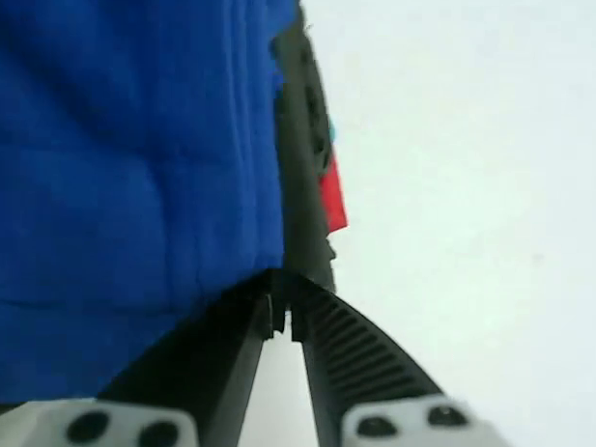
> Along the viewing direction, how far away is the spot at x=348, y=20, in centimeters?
16.6 cm
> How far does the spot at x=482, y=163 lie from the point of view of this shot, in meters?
0.174 m
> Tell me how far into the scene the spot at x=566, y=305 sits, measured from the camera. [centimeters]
18.2 cm
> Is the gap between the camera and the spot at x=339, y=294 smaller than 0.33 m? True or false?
true
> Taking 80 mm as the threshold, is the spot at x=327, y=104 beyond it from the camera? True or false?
true
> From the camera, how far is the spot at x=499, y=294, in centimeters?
18.0 cm
